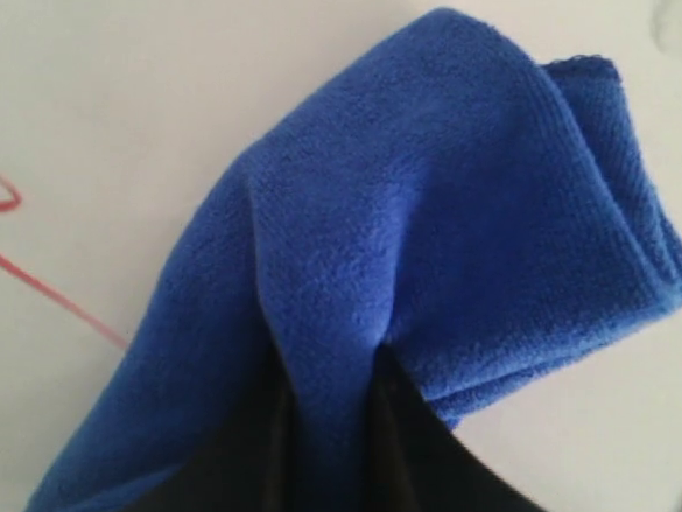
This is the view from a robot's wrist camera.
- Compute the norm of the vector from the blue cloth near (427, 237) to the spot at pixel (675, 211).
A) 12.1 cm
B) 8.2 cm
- B
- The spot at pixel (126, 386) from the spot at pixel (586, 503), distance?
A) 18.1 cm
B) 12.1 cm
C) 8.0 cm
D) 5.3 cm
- B
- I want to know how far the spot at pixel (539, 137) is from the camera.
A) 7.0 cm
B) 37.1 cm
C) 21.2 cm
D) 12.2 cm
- D
